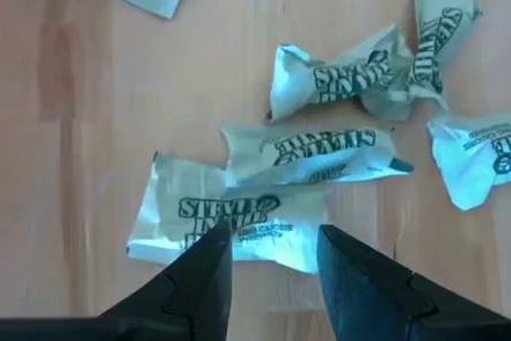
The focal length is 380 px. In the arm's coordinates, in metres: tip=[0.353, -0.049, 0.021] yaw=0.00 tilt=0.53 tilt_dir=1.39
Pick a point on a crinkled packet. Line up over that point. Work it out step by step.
Crinkled packet: pixel (491, 150)
Spot straight below the gripper: (273, 240)
Gap right in the picture ≈ 0.072 m
Gap up in the picture ≈ 0.029 m
Picture right, in the arm's axes = (cos(yaw), sin(yaw)) = (cos(0.00), sin(0.00)) = (1.000, 0.000)
Picture up, in the arm's axes = (-sin(yaw), cos(yaw)) = (0.000, 1.000)
Move = gap right × picture right + gap up × picture up = 0.072 × (1.000, 0.000) + 0.029 × (0.000, 1.000) = (0.072, 0.029) m
Goal = tip + move = (0.353, -0.049) + (0.072, 0.029) = (0.425, -0.020) m
Length of the move = √(0.072² + 0.029²) = 0.078 m
Lined up already (within 0.02 m)? 0.078 ≥ 0.02, so no
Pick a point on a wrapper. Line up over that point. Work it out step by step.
Wrapper: pixel (312, 82)
Spot straight below the gripper: (273, 240)
Gap right in the picture ≈ 0.011 m
Gap up in the picture ≈ 0.047 m
Picture right, in the arm's axes = (cos(yaw), sin(yaw)) = (cos(0.00), sin(0.00)) = (1.000, 0.000)
Picture up, in the arm's axes = (-sin(yaw), cos(yaw)) = (0.000, 1.000)
Move = gap right × picture right + gap up × picture up = 0.011 × (1.000, 0.000) + 0.047 × (0.000, 1.000) = (0.011, 0.047) m
Goal = tip + move = (0.353, -0.049) + (0.011, 0.047) = (0.364, -0.002) m
Length of the move = √(0.011² + 0.047²) = 0.048 m
Lined up already (within 0.02 m)? 0.048 ≥ 0.02, so no
